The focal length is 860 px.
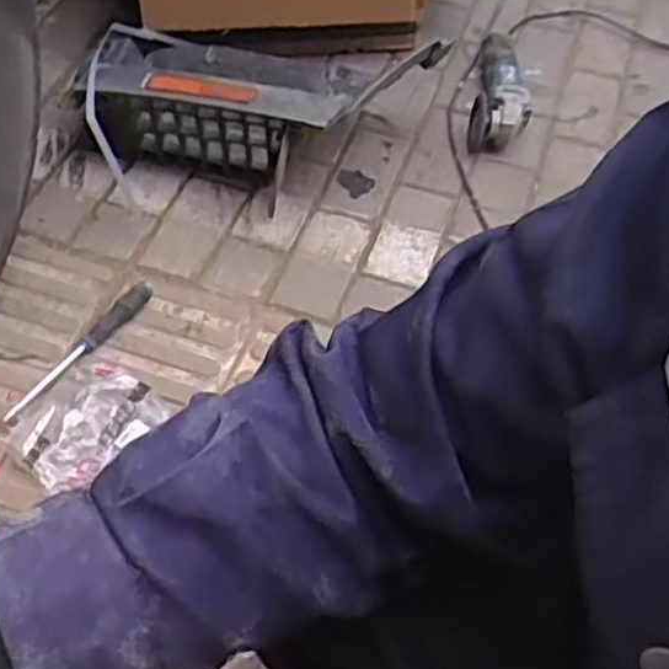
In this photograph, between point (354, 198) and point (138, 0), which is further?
point (138, 0)

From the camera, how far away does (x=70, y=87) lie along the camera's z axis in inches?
49.06

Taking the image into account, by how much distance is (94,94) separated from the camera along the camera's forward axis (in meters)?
1.18

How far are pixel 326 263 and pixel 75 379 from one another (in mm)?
371

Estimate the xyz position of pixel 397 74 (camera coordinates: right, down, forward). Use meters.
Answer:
(0.095, -0.390, 1.294)

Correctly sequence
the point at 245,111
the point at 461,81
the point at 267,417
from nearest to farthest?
the point at 267,417, the point at 245,111, the point at 461,81

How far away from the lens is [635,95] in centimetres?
144.2

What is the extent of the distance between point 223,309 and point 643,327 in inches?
35.65

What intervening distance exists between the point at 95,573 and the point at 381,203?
3.290ft

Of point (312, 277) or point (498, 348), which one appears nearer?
point (498, 348)

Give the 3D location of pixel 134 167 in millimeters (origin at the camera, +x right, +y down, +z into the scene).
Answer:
(-297, -247, 1281)

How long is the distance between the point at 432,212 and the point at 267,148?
25.3cm

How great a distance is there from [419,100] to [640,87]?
38.0 cm

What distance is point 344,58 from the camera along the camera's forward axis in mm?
1409

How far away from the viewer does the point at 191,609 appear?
328 millimetres

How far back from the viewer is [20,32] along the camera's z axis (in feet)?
3.24

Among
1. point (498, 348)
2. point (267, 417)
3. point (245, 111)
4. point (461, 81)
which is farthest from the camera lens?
point (461, 81)

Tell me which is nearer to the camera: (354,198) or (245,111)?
(245,111)

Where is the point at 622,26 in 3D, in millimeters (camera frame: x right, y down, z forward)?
(514, -549, 1538)

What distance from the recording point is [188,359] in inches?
43.08

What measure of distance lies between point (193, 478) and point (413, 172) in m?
1.04

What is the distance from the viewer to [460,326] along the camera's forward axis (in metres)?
0.34

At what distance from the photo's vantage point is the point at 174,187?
1277 mm
